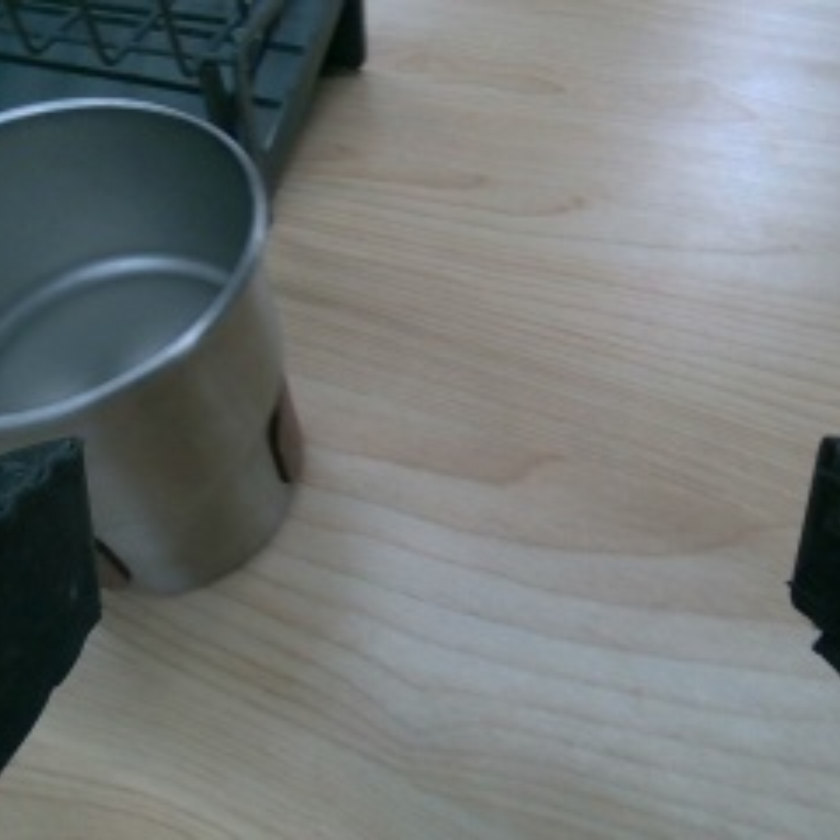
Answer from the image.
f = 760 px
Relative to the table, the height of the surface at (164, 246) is 2.0 in.
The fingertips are 2.8 in off the table.
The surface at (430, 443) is 0.0 in above the table.
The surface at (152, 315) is 1.3 in above the table.
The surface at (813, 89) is 0.0 in above the table.
